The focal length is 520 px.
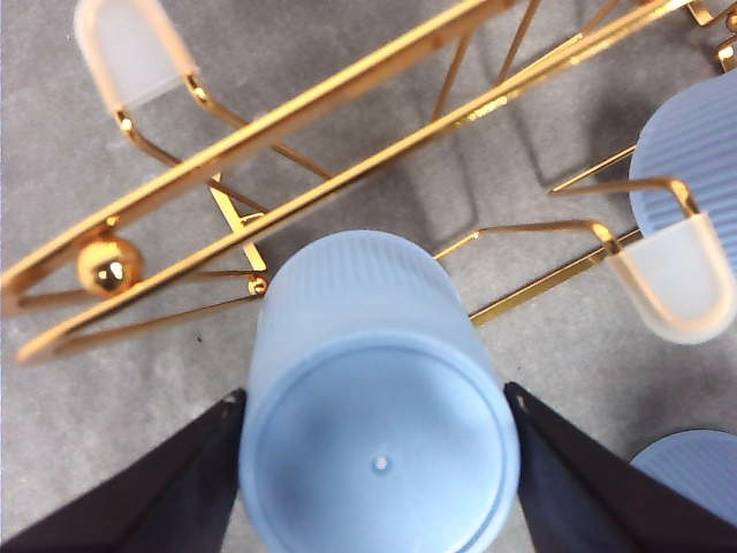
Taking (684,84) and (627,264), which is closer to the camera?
(627,264)

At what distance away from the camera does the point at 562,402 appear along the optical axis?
0.252 metres

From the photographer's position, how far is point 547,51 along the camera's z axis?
242 mm

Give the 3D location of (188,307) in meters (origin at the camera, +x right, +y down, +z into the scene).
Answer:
(-0.094, 0.015, 0.260)

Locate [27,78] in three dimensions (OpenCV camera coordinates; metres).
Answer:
(-0.172, -0.098, 0.258)

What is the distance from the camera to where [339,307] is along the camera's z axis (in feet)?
0.370

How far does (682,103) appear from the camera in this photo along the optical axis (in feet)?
0.627

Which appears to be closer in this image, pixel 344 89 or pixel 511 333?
pixel 344 89

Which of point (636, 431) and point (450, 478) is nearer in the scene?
point (450, 478)

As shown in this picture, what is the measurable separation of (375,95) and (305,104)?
12.1 cm

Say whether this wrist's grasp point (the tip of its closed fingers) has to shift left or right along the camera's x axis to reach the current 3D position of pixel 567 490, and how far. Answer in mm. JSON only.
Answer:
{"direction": "right", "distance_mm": 31}

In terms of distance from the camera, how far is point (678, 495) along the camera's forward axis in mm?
77

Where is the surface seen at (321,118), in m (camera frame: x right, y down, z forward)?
(-0.027, -0.076, 0.250)

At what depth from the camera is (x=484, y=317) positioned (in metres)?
0.252

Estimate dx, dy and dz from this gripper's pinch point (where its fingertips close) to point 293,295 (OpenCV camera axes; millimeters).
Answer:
(-22, -25, 6)

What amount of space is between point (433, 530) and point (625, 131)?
208mm

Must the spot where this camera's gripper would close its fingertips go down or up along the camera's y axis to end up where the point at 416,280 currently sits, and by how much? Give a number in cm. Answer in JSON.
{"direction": "up", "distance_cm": 2.9}

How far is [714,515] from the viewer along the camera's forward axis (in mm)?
72

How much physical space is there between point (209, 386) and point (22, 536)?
19.6 cm

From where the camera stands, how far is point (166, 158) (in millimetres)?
250

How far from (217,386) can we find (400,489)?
17.9cm

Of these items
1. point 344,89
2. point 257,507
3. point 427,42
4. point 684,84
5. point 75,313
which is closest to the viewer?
point 257,507

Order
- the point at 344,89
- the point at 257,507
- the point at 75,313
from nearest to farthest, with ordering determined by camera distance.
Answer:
the point at 257,507
the point at 344,89
the point at 75,313

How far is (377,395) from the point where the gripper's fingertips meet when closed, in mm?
21

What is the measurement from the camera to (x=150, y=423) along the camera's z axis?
10.43 inches

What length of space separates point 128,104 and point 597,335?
219 mm

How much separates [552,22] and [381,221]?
12.0cm
